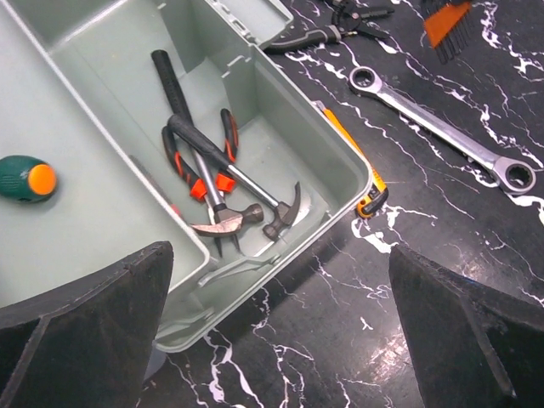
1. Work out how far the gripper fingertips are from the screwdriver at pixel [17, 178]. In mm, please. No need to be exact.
215 mm
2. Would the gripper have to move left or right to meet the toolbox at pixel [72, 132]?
left
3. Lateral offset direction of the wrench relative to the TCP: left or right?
right
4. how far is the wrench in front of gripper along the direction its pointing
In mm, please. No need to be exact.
200 mm
